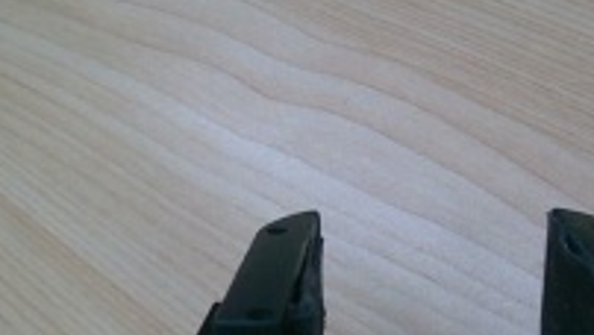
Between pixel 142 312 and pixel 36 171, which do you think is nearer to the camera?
pixel 142 312

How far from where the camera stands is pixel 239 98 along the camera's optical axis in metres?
0.199

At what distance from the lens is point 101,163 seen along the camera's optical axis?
193 mm

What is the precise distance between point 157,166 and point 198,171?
0.012 metres

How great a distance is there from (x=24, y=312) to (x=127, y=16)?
10.5 cm

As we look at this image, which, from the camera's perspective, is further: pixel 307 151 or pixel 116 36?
pixel 116 36

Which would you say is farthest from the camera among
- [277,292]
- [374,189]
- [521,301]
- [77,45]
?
[77,45]

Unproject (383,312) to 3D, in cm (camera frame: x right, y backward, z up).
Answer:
(2.2, -15.5, -3.6)

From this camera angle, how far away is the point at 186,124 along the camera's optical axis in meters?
0.196

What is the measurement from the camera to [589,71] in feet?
0.615

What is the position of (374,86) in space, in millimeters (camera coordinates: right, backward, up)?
(24, -195, 24)

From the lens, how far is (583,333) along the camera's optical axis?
79 millimetres

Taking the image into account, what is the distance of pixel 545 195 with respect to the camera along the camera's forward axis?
0.546ft

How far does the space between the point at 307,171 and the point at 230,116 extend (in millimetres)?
31

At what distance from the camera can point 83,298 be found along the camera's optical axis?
0.554 feet

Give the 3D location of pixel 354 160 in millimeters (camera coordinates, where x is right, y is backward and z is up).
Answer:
(17, -181, 2)

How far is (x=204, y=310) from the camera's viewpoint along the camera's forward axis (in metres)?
0.162

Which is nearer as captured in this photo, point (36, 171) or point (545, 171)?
point (545, 171)

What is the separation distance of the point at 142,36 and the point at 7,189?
2.53 inches

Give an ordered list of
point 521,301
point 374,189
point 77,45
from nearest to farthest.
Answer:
point 521,301
point 374,189
point 77,45

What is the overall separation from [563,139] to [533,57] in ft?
0.105

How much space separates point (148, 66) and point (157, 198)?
0.050 meters

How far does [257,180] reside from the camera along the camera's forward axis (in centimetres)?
18.2
